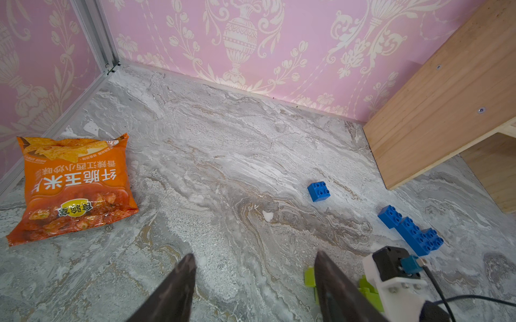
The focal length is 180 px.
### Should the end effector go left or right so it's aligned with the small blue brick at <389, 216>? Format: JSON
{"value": "right"}

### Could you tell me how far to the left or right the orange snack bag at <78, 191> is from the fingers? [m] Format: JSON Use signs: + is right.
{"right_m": -0.233}

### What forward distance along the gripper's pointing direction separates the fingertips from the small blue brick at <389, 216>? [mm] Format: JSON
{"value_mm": 222}

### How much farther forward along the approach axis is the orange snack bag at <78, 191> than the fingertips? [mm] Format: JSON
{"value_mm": 130}

